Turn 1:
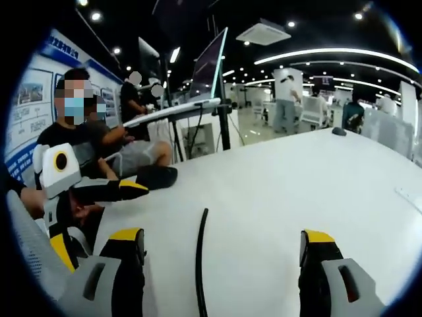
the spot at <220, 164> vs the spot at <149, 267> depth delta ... 21.5 cm.
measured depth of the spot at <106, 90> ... 208.9 cm.
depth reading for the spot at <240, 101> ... 465.0 cm.
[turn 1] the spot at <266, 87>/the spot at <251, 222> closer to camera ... The spot at <251, 222>.
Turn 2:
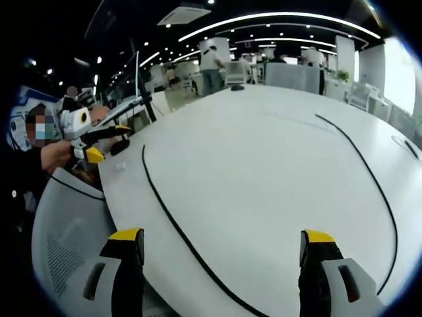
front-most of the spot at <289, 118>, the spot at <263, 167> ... The spot at <263, 167>.
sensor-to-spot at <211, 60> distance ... 257.8 cm.
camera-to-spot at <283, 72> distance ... 84.5 cm.
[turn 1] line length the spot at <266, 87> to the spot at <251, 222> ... 493.8 cm.
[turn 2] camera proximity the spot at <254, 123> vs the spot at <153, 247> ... The spot at <153, 247>.
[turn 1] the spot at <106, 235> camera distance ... 14.6 cm.
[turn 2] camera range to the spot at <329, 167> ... 23.2 cm.
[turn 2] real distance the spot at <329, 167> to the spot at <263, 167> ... 16.0 cm.
